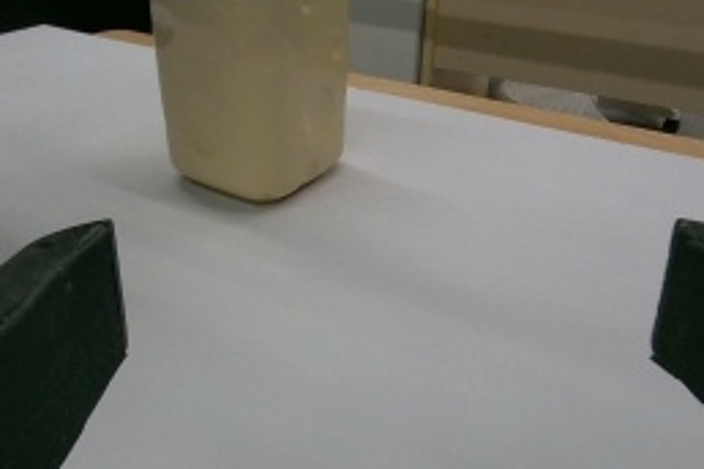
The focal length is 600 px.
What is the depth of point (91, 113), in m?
0.43
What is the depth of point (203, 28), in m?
0.28
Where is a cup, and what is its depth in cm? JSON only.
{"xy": [252, 77], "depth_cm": 27.5}
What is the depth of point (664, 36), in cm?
128.4
